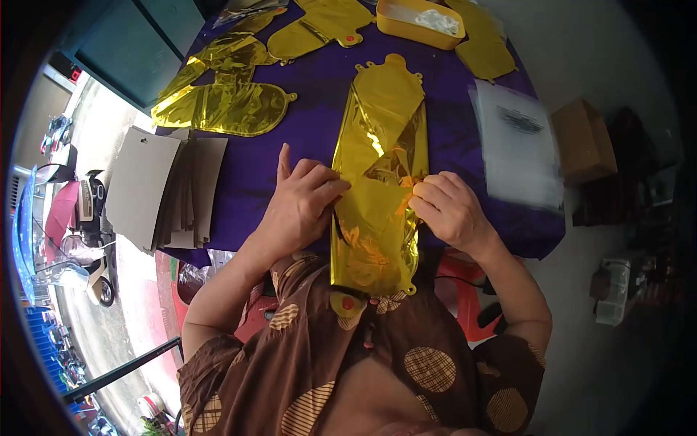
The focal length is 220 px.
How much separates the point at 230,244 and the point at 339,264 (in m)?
0.188

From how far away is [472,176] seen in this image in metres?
0.325

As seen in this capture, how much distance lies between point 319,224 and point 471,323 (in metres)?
0.699

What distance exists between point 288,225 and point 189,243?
192 mm

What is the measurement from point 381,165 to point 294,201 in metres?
0.135

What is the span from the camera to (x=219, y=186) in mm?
313

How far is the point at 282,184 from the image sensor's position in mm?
272

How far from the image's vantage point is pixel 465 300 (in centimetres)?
68.6

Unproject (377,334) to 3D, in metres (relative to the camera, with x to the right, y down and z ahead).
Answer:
(0.027, 0.127, 0.217)

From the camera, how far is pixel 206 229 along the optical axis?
30.0 cm

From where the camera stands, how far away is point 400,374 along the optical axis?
16.6 centimetres

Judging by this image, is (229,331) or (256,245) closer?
(256,245)

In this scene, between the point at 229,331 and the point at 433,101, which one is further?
the point at 433,101

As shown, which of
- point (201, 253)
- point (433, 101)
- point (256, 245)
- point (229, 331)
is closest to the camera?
point (256, 245)

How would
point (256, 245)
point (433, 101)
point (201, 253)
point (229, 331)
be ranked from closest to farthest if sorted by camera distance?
point (256, 245) < point (229, 331) < point (433, 101) < point (201, 253)

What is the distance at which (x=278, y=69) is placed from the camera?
338 millimetres

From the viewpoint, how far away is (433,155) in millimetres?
327

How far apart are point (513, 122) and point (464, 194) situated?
25.0cm

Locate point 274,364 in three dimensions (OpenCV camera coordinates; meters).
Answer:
(-0.075, 0.143, 0.171)

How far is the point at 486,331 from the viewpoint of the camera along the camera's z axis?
1.932 feet

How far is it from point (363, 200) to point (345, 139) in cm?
9.9

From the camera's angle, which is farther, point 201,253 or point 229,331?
point 201,253

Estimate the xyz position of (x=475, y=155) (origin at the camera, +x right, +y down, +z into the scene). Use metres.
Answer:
(0.209, -0.105, 0.328)
